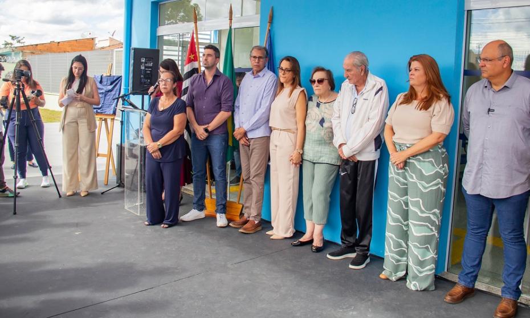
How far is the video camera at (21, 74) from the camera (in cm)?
531.6
